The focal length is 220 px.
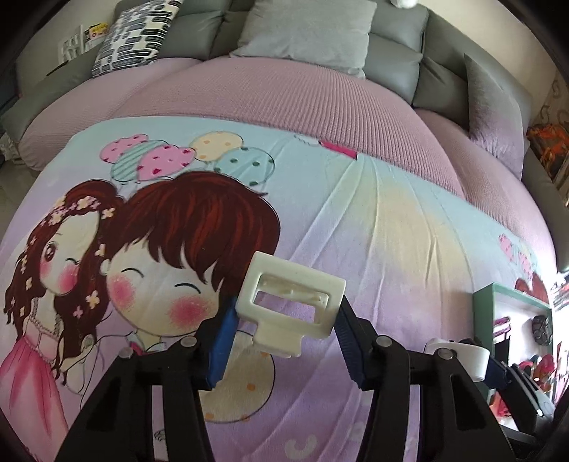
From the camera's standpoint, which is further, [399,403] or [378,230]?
[378,230]

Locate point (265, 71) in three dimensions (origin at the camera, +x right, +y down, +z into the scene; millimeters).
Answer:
(-41, -393, 380)

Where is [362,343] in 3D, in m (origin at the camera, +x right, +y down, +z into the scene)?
(0.031, 0.039, 0.076)

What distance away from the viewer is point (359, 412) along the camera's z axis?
0.111 meters

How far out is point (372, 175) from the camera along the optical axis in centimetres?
22.8

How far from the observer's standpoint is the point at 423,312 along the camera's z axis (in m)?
0.152

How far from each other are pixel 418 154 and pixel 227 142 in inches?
12.33

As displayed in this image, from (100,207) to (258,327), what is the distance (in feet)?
0.596

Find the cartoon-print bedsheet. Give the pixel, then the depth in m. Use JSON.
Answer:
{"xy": [409, 220], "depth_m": 0.199}

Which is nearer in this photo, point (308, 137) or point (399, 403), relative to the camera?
point (399, 403)

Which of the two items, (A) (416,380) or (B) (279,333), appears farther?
(B) (279,333)

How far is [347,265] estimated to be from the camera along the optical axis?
0.534 ft

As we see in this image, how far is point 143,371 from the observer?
0.060 meters

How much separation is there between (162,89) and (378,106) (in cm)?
46.5

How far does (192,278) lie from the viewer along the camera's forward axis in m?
0.139

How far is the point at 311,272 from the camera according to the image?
0.356 feet

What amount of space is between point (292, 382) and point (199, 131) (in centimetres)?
27.2

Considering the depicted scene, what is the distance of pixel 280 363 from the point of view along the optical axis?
0.407 feet
